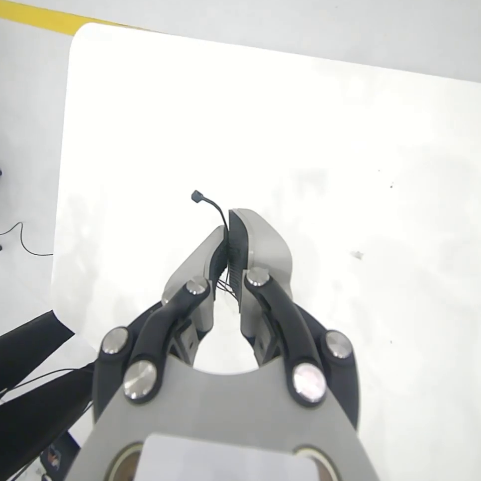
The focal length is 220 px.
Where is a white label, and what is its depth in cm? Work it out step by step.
Pixel: (177, 469)
Endpoints: (137, 468), (316, 468)
Size in the image = 316 − 137 = 179 px
Real size ≈ 3.6 cm
Depth = focal length × real size / size in the image = 220 × 3.6 / 179 = 4.4 cm
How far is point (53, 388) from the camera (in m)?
0.733
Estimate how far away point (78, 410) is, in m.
0.764
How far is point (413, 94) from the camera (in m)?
0.208
